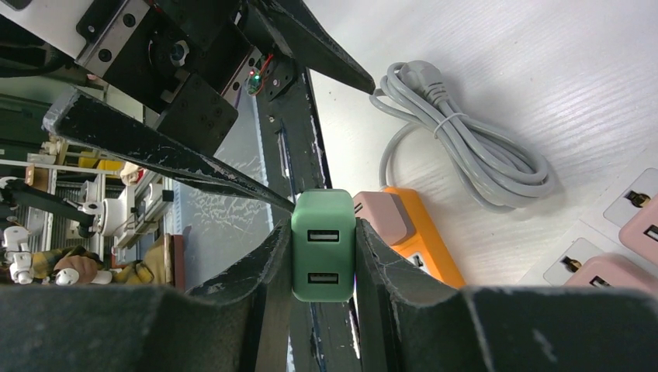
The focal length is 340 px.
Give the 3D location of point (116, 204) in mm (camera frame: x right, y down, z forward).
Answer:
(-613, 49, 970)

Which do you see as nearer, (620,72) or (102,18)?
(102,18)

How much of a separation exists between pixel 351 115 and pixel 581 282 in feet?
0.916

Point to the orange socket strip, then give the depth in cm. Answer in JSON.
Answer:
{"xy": [423, 232], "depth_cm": 27.9}

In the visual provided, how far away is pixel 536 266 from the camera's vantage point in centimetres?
21.1

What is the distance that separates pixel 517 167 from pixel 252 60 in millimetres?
201

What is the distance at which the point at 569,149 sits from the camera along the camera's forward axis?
22.9 cm

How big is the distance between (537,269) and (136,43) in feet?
0.873

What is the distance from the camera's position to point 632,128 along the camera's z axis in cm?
20.6

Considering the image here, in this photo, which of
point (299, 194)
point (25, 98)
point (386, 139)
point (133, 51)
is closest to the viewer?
point (133, 51)

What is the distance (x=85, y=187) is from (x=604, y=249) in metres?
4.112

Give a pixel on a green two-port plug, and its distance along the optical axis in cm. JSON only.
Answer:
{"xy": [322, 244], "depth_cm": 13.2}

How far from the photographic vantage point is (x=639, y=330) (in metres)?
0.031

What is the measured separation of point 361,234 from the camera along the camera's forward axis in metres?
0.120

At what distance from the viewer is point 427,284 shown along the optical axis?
0.250 ft

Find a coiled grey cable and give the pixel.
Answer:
(465,148)

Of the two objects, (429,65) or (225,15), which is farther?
(429,65)

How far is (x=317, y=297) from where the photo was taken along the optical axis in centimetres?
13.7

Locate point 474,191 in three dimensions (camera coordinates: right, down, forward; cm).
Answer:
(10.9, 0.3, 24.8)

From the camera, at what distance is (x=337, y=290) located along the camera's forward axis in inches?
5.36
